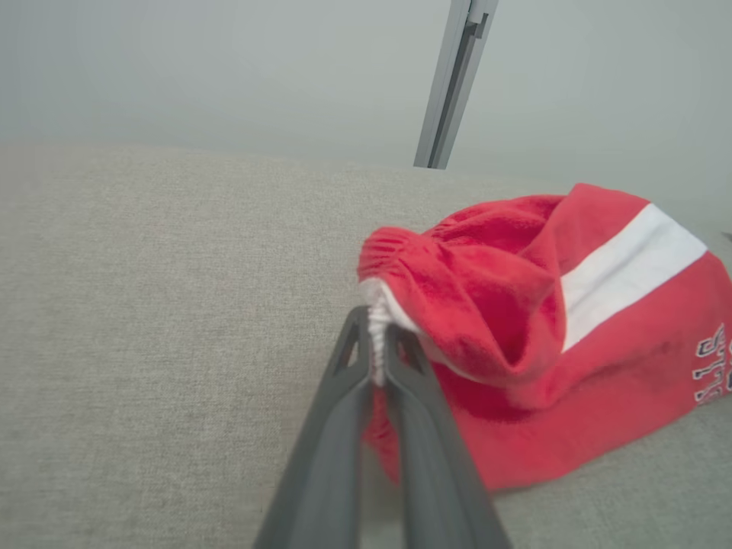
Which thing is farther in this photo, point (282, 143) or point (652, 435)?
point (282, 143)

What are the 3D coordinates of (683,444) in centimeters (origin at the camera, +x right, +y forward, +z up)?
(15.9, 17.2, -8.6)

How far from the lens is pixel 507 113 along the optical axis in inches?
26.48

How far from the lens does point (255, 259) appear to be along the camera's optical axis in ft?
0.752

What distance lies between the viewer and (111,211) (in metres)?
0.251

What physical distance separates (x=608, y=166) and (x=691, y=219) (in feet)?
1.313

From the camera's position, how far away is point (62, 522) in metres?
0.120

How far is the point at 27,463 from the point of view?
0.131 m

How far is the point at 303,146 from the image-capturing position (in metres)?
0.660

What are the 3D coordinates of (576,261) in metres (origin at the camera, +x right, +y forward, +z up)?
(0.095, 0.164, 0.006)

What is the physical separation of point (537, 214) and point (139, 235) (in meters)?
0.227

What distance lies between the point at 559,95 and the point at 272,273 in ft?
2.206

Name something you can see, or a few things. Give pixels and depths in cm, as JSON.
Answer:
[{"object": "garment", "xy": [582, 321], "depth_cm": 15.4}]

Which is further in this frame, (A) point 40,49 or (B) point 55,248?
(A) point 40,49

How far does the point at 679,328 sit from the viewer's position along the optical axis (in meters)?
0.161

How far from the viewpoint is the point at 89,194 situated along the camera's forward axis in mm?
266

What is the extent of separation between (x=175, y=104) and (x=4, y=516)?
24.04 inches
